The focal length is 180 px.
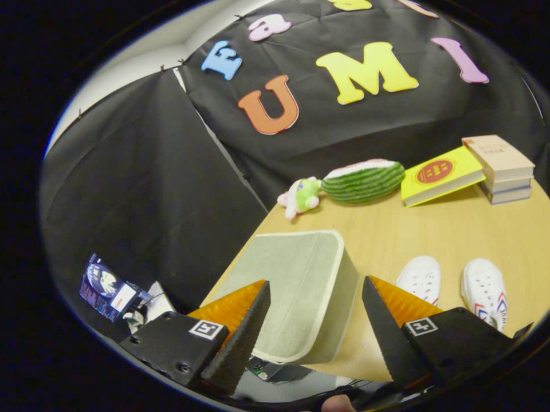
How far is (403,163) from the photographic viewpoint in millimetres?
621

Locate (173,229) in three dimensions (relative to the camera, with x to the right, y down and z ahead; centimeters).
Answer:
(-56.5, 13.8, 89.5)

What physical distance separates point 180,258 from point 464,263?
1191mm

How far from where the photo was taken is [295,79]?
60.9cm

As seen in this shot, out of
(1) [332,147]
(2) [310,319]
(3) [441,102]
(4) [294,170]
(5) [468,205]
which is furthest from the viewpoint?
(4) [294,170]

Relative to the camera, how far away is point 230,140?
0.952 meters

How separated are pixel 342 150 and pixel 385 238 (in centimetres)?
49.5

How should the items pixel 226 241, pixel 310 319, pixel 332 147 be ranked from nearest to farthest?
pixel 310 319 → pixel 332 147 → pixel 226 241

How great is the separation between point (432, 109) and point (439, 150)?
0.670 feet

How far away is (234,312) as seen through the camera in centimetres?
9.7

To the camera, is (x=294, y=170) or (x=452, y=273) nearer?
(x=452, y=273)

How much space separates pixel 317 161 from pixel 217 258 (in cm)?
84.3

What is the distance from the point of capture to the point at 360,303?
0.976 ft

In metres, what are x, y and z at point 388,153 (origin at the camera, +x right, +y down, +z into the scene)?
(0.456, -0.260, 0.631)

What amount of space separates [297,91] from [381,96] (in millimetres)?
351

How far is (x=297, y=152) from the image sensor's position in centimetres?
84.4

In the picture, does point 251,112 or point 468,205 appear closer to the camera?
point 468,205

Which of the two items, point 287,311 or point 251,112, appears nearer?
point 287,311

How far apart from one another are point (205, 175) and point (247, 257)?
747mm

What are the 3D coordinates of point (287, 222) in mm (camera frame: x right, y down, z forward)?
(51, 78, 741)

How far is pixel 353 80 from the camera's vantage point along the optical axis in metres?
0.507

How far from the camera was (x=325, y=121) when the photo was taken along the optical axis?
0.683m

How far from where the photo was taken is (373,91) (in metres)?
0.498
